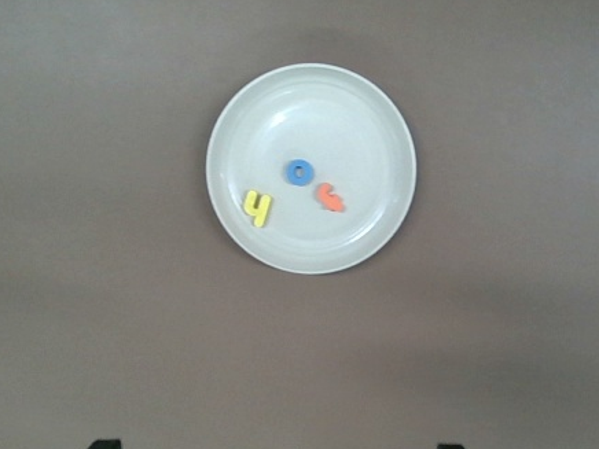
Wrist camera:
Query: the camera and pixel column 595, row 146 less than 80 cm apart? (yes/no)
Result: yes
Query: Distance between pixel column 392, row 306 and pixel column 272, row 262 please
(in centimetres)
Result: about 13.4 cm
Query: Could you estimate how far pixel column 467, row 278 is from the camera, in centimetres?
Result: about 54.2 cm
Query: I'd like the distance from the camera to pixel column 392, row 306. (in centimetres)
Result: about 55.1 cm
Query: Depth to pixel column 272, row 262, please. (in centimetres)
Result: about 53.1 cm
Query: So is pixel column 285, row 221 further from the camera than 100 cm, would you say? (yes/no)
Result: no
